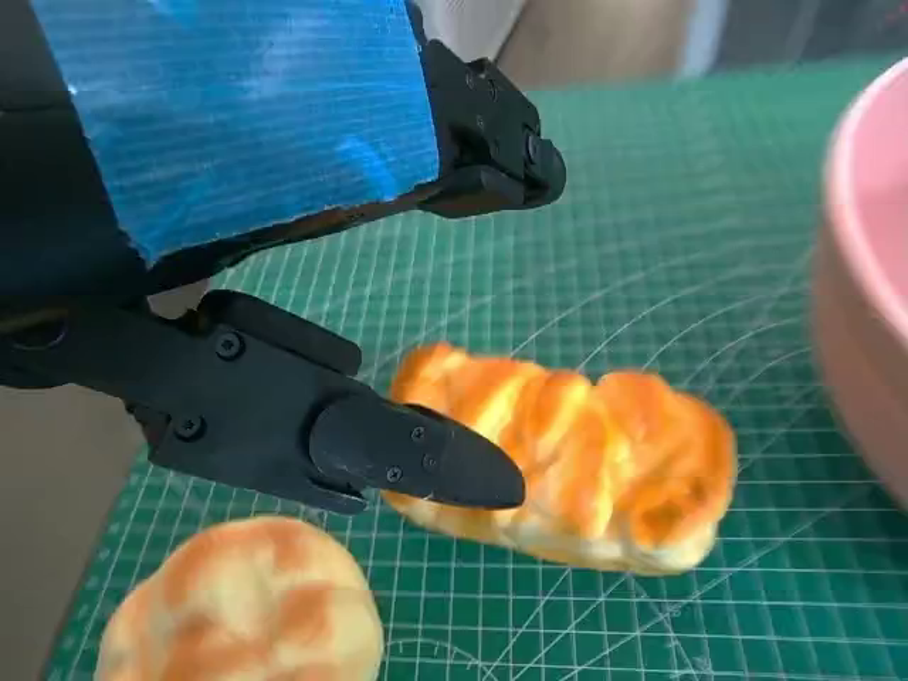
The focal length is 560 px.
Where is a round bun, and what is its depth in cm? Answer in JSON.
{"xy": [243, 612], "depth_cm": 14.1}
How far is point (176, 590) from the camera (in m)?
0.145
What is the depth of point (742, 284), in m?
0.243
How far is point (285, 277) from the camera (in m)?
0.282
